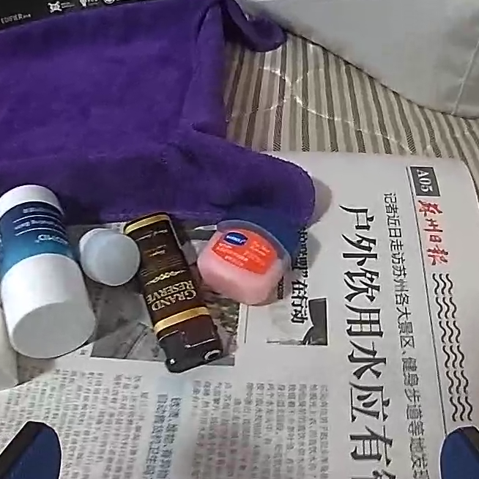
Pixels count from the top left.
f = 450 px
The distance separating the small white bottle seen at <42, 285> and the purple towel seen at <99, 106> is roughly 0.166 m.
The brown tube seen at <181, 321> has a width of 0.021 m.
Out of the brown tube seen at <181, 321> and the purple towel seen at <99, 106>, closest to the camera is the brown tube.
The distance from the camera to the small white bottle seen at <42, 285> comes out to 0.157 m.
